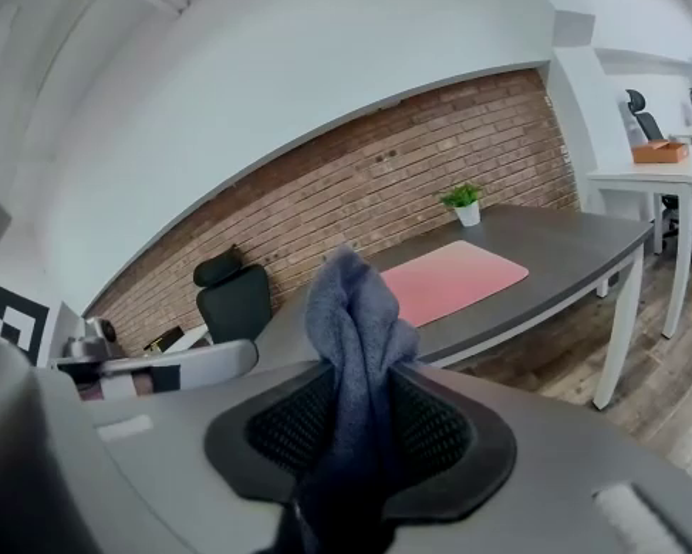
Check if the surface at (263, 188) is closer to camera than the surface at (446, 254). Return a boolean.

False

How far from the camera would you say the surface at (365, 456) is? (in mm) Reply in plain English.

100mm, roughly.

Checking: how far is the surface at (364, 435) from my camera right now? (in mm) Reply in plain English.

102mm from the camera.

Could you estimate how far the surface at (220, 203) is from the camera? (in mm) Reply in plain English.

I'd say 1130mm.

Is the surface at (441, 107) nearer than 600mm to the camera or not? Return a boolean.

False

